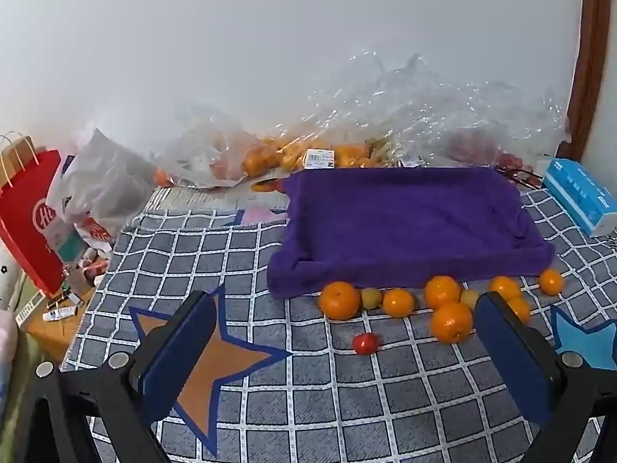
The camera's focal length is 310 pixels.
* **larger camera distance the purple towel located at (361,227) or the biggest orange located at (338,301):** the purple towel
* **the biggest orange located at (338,301) breadth:** 41 mm
* **Distance (the purple towel located at (361,227), the biggest orange located at (338,301)):** 146 mm
